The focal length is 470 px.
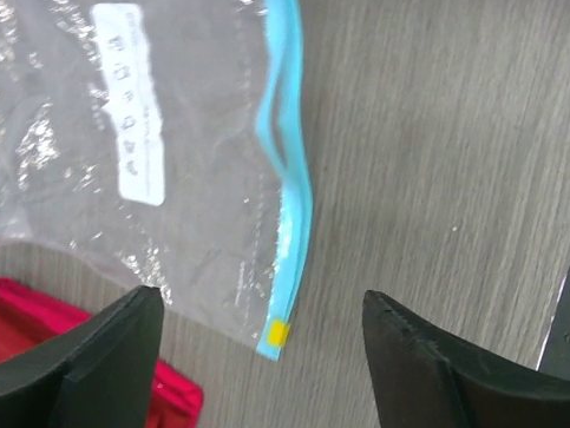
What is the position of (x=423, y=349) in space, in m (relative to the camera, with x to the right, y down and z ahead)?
(0.028, 0.028, 0.094)

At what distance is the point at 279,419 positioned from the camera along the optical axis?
305 millimetres

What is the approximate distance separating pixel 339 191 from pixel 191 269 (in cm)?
12.0

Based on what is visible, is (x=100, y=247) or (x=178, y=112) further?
(x=100, y=247)

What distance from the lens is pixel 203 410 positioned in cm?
32.8

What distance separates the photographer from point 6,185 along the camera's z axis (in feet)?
1.29

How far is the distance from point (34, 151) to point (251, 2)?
217 mm

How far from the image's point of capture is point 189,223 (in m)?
0.32

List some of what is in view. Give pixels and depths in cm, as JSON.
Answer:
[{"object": "teal zipper", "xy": [292, 158], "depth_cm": 28.7}, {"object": "folded red cloth", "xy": [0, 323], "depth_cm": 33.8}]

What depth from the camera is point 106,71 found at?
1.121ft

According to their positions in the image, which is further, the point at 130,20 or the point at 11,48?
the point at 11,48

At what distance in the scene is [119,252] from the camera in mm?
349

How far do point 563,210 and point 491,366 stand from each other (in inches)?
7.28

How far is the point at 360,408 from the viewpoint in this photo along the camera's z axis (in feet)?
0.93

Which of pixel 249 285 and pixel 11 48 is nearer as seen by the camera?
pixel 249 285

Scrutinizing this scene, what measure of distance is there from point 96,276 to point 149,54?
0.17 meters

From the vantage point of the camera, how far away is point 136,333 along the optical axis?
0.12 meters

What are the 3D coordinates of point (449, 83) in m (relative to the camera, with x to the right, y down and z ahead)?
(0.088, -0.070, 0.254)
